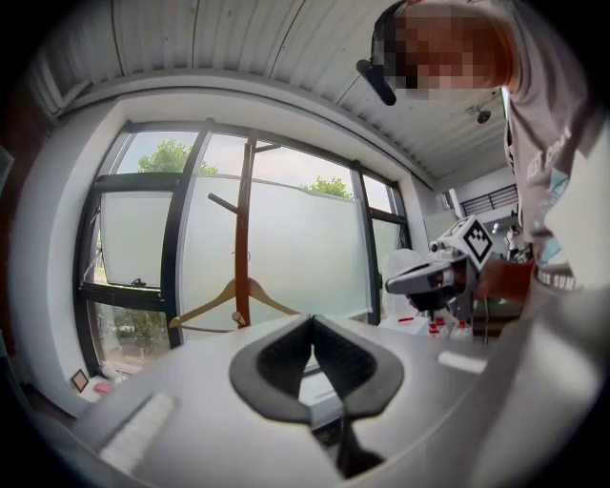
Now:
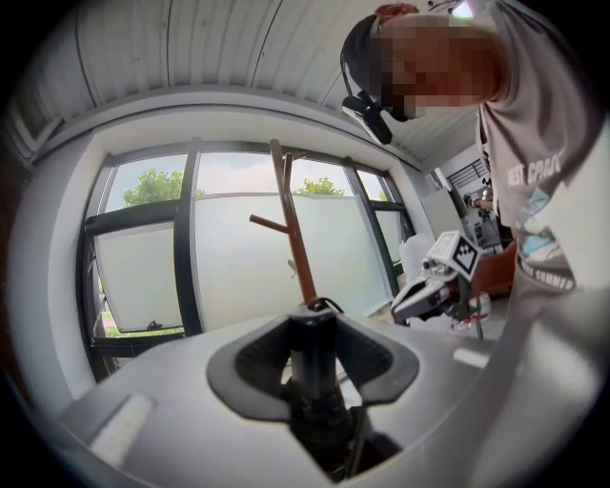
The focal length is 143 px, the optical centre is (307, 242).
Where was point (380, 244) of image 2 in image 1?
[370, 253]
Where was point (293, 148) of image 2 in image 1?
[301, 142]
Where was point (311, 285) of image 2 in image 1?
[245, 265]
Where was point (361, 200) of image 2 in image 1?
[360, 206]
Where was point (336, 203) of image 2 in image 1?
[334, 204]
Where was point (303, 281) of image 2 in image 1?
[239, 259]
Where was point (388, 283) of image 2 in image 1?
[369, 294]
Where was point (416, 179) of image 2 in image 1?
[424, 196]
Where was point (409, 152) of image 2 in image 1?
[424, 167]
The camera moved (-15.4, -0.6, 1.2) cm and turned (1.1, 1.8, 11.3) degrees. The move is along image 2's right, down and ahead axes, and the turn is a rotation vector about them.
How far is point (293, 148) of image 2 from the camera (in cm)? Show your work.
Match in image 1: (301, 142)
Lens distortion: too large to triangulate
Depth ≈ 139.1 cm
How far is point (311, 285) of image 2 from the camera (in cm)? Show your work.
Match in image 1: (245, 265)
Lens distortion: small
Without the rotation = (245, 265) rotated by (-1.1, -1.8, -11.3) degrees = (245, 281)
Disparity in x = 245 − 311 = -66 px
Pixels from centre = 245 − 307 = -62 px
Depth = (focal length × move right − pixels from centre × move ahead) ÷ disparity = (143 × (-15.4) − (-62) × 1.2) ÷ (-66) = (-2202.2 − (-74.4)) ÷ (-66) = -2127.8 ÷ (-66) = 32.2 cm
